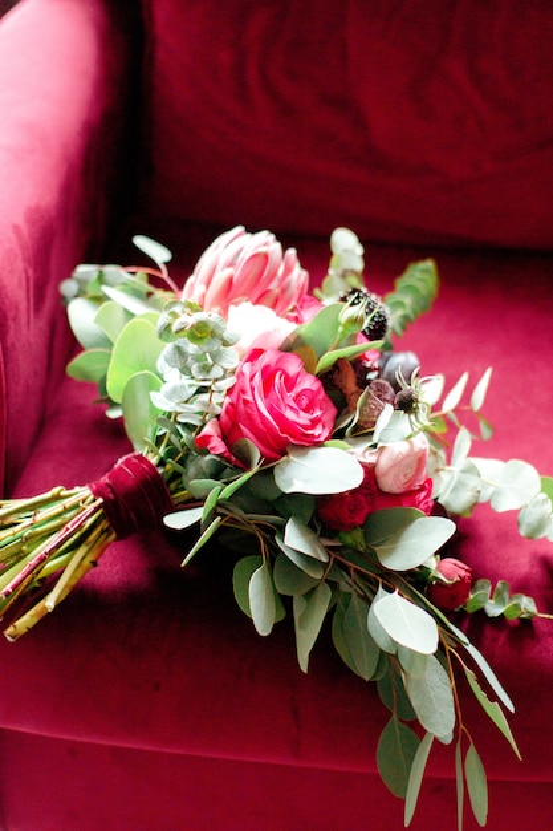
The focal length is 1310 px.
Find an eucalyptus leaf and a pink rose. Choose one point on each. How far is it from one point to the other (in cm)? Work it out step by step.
Eucalyptus leaf: at (491, 709), depth ≈ 86.2 cm
Pink rose: at (271, 408), depth ≈ 86.6 cm
Gap in the image plane ≈ 24.6 cm
Depth gap = 86.6 - 86.2 = 0.4 cm
Distance = √(gap in the image plane² + depth gap²) = √(24.6² + 0.4²) = 24.6 cm
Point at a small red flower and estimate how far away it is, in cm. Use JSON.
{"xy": [370, 502], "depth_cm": 89.8}
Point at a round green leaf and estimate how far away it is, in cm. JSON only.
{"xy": [406, 536], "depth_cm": 88.4}
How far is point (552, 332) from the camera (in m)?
1.19
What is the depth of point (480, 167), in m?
1.24
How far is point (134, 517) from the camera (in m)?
0.91
